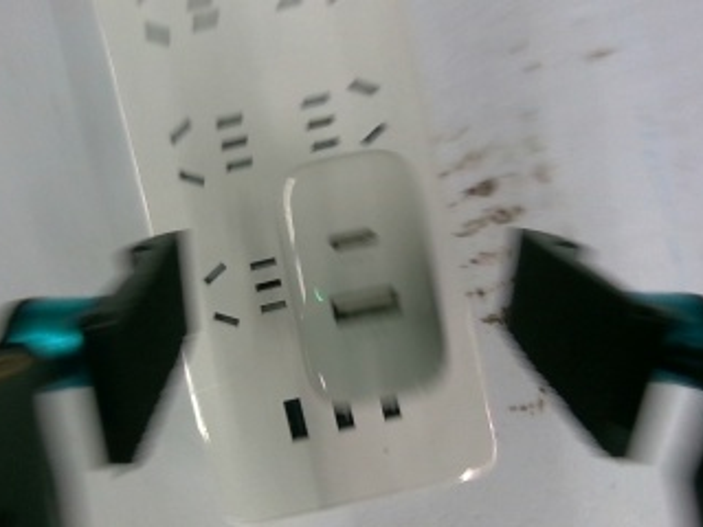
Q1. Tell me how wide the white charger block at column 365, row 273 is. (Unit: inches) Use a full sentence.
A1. The real-world width of the white charger block at column 365, row 273 is close to 1.7in.

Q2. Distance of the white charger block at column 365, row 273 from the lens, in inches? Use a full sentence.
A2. From the viewpoint of this photo, the white charger block at column 365, row 273 is 5.7in away.

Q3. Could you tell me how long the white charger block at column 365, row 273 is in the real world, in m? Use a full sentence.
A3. The overall length of the white charger block at column 365, row 273 works out to 0.076m.

